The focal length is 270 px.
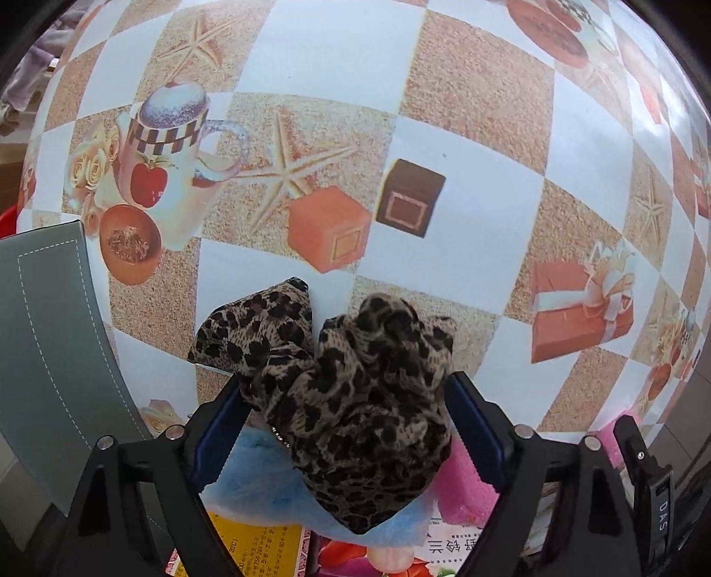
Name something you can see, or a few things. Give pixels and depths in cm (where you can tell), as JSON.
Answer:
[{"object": "fluffy light-blue cloth", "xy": [262, 484]}, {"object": "bunched leopard-print cloth", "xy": [351, 400], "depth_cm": 8.1}]

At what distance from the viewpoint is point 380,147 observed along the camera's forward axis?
0.086 meters

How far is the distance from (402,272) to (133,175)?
13.3 centimetres

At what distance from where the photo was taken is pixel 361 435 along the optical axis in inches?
3.00

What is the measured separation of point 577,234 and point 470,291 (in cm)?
6.4

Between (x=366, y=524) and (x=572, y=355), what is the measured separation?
0.134 m

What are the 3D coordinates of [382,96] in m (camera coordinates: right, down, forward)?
(0.013, -0.076, 0.079)

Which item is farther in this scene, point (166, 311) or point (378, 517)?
point (166, 311)

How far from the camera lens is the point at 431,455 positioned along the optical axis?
78 mm

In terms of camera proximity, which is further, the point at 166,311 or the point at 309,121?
the point at 166,311

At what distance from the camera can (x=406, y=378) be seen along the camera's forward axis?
0.080 meters

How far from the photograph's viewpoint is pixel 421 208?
0.304ft

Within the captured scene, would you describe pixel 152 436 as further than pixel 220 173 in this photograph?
Yes

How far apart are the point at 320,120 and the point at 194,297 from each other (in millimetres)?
90

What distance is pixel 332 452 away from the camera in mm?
78

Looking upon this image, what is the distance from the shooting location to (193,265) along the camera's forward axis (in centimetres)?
10.4

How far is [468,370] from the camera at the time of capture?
11.4 cm

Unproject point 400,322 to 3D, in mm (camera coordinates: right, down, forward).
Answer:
(15, 6, 80)
